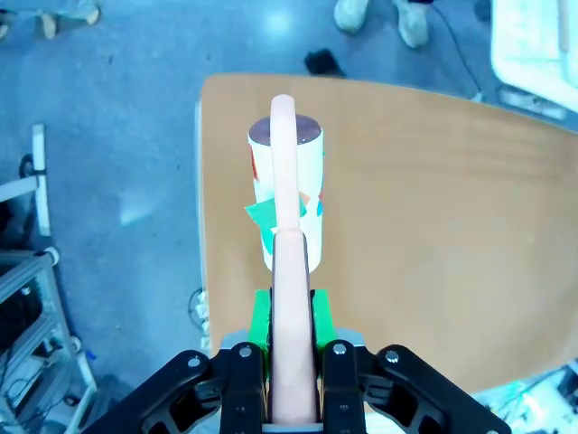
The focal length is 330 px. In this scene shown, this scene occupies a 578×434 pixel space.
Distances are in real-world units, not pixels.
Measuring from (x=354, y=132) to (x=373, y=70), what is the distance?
932mm

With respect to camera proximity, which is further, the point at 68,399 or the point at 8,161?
the point at 68,399

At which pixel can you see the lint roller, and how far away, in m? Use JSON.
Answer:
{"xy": [286, 182], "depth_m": 0.141}

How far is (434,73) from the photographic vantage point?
1196mm

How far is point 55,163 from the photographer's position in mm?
1169

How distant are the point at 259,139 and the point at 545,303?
73.4 centimetres

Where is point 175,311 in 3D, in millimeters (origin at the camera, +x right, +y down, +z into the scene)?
(-512, 408, 1397)

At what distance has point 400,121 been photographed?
0.426 metres

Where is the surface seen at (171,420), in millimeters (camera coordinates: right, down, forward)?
(-35, 60, 82)

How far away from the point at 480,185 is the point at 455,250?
114 mm

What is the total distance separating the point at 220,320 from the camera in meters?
0.485

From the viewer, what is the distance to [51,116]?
1.112 metres

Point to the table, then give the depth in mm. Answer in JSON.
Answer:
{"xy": [433, 226], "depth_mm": 471}

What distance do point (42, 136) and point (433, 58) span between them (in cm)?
171.8

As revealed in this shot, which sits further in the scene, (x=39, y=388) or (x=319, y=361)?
(x=39, y=388)

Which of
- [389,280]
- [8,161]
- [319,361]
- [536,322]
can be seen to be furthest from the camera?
[8,161]

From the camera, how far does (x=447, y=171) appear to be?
0.450 metres

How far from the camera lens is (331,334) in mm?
114

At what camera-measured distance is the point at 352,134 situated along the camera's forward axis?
1.399ft
